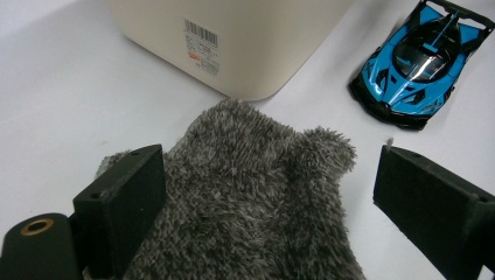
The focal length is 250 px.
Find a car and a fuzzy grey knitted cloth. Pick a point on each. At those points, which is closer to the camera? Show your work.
Car: at (401, 86), depth ≈ 19.8 cm
Fuzzy grey knitted cloth: at (250, 224), depth ≈ 12.7 cm
Compare the depths: 12.7 < 19.8
Closer to the camera: fuzzy grey knitted cloth
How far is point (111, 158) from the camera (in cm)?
11.7
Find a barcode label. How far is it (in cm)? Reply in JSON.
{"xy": [207, 35], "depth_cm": 15.4}
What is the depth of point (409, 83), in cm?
19.8
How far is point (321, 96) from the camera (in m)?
0.215
